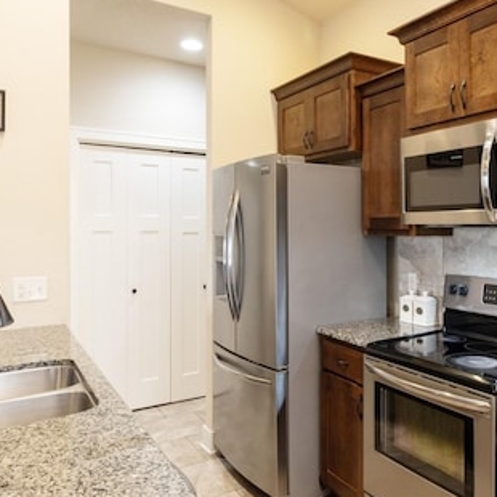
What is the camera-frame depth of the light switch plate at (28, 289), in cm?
264.3
